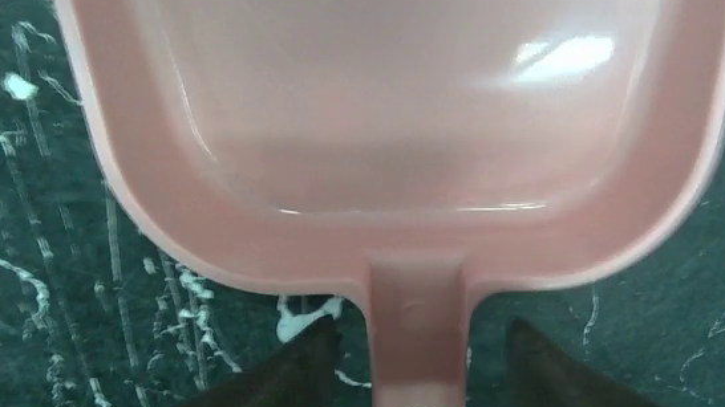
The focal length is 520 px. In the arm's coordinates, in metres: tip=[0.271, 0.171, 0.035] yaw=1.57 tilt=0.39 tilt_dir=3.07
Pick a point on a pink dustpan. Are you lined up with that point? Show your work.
Pink dustpan: at (414, 129)
Where the gripper would land: (420, 330)
Offset right in the picture: about -0.001 m
Offset up in the picture: about 0.054 m
Picture right, in the arm's axes = (cos(yaw), sin(yaw)) = (cos(1.57), sin(1.57)) = (0.001, 1.000)
Picture up, in the arm's axes = (-sin(yaw), cos(yaw)) = (-1.000, 0.001)
Move = offset right * picture right + offset up * picture up = -0.001 * (0.001, 1.000) + 0.054 * (-1.000, 0.001) = (-0.054, -0.001) m
Target = tip + move = (0.271, 0.171) + (-0.054, -0.001) = (0.217, 0.170) m
Length of the move = sqrt((-0.054)^2 + (-0.001)^2) = 0.054 m
Lined up (within 0.02 m)? 0.054 >= 0.02, so no
